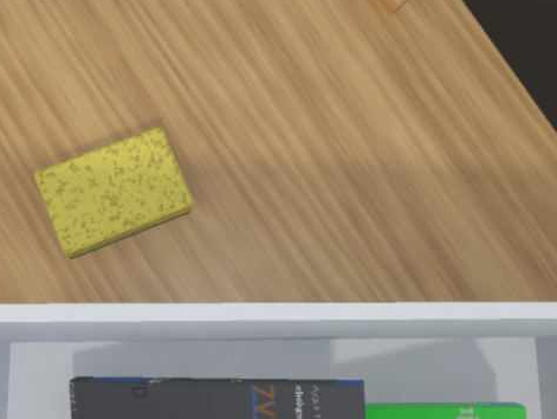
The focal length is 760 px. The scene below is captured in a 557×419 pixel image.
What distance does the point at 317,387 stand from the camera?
44.9cm

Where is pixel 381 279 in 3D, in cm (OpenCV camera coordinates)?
(7.7, 5.3, 57.8)

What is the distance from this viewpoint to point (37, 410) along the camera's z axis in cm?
51.4

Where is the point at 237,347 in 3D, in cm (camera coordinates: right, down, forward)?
(-3.0, 9.9, 54.6)

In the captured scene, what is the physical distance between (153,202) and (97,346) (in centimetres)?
10.7

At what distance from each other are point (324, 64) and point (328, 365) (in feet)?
0.77

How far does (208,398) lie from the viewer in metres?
0.46

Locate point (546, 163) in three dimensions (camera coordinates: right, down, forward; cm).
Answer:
(21.5, -3.6, 62.2)

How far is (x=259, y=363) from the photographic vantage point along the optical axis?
0.55m

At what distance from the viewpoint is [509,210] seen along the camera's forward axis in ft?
1.99

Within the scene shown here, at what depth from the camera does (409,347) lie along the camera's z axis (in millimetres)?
568

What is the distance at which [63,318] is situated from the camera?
321 mm

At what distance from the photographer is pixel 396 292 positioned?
578 millimetres

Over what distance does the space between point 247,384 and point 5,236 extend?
0.690ft

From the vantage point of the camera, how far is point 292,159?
586 millimetres
